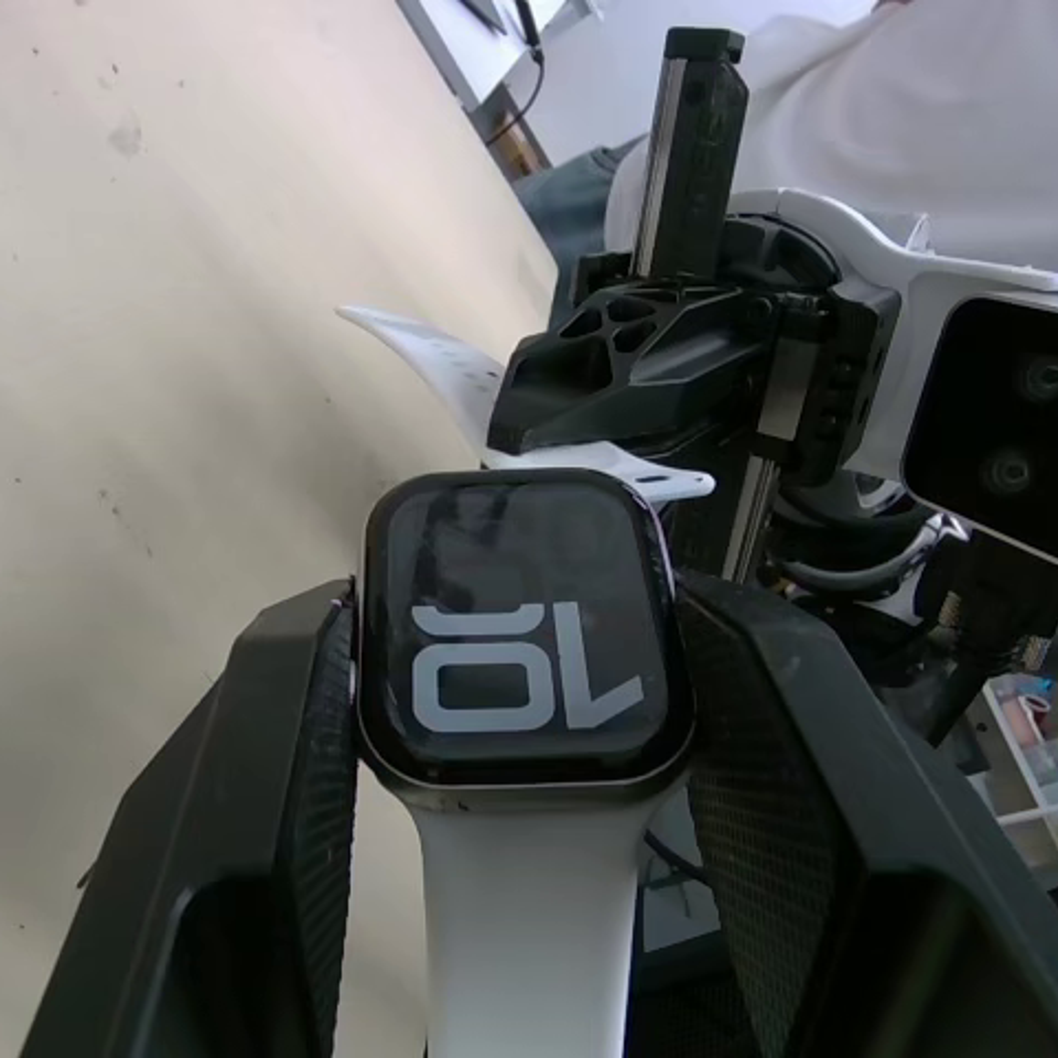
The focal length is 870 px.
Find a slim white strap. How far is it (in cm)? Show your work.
Position in the image: (527, 891)
Edge pixels: (428, 936), (631, 929)
Span in pixels = sqrt((631 - 428)**2 + (936 - 929)**2) = 203 px
True span ~ 2.2 cm
Distance = focal length * true span / span in pixels = 870 * 2.2 / 203 = 9.4 cm
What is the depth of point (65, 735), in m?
0.153
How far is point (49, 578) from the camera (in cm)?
16.2
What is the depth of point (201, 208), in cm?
24.8
